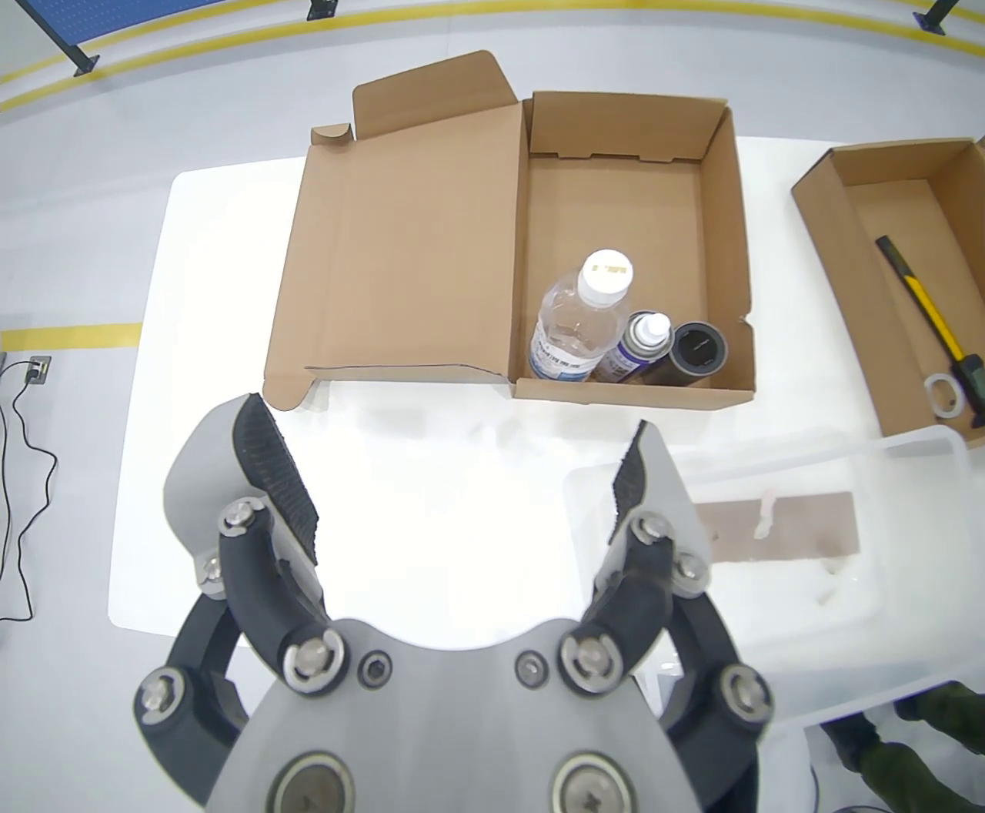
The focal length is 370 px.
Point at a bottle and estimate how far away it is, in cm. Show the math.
Position in the image: (582, 317)
Edge pixels: (542, 304), (625, 326)
Span in the image = sqrt((625 - 542)^2 + (326 - 304)^2) = 86 px
Actual span ≈ 6.0 cm
Depth = focal length * actual span / span in the image = 370 * 6.0 / 86 = 25.8 cm
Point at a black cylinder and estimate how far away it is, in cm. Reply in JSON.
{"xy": [699, 351], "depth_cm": 33.0}
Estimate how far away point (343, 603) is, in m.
0.378
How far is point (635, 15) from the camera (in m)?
1.488
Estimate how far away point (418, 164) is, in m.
0.408
